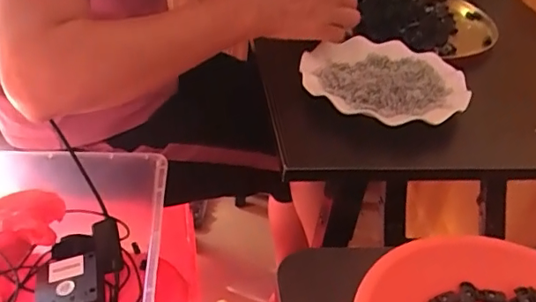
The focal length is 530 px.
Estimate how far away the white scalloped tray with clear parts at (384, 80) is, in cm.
59.3
